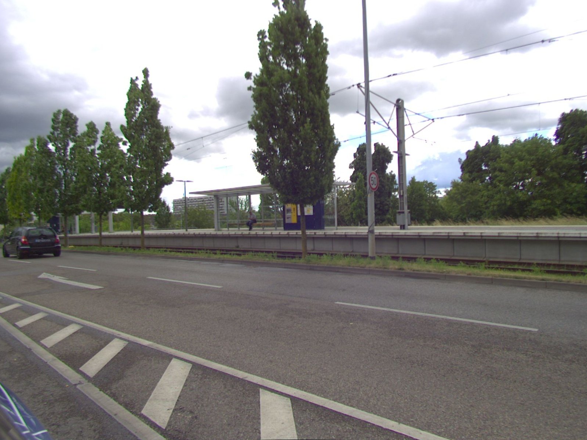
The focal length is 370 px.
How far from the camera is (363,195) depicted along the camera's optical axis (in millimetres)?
36346

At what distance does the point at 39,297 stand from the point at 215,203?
2011cm

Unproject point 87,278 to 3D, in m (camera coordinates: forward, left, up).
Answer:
(10.94, 6.07, -1.67)

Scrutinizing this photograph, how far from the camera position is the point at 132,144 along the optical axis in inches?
762

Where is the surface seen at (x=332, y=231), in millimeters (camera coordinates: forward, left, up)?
(20011, -2175, -632)

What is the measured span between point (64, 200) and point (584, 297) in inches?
1134

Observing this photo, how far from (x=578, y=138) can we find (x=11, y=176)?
50.5 metres

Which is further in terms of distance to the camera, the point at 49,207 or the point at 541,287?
the point at 49,207

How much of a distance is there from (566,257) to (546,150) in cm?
2298

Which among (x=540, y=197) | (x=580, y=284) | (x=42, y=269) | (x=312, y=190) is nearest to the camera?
(x=580, y=284)

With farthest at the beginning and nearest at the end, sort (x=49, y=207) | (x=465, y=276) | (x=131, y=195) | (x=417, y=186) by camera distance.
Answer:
(x=417, y=186) → (x=49, y=207) → (x=131, y=195) → (x=465, y=276)

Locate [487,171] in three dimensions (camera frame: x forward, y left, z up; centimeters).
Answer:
(3727, -1998, 486)

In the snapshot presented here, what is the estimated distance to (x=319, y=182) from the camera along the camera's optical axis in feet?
41.4

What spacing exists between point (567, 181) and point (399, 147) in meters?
21.4

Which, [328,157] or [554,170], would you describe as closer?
[328,157]

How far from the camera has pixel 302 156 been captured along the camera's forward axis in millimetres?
12054

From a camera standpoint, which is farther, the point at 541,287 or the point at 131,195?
the point at 131,195

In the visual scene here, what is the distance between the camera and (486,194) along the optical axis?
109ft

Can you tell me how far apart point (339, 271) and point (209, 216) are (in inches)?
1715

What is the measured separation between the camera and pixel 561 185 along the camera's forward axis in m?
30.9

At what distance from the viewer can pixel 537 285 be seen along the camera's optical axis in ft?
24.4

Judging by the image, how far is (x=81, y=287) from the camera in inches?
365

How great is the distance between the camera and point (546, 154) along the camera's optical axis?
30.1 meters
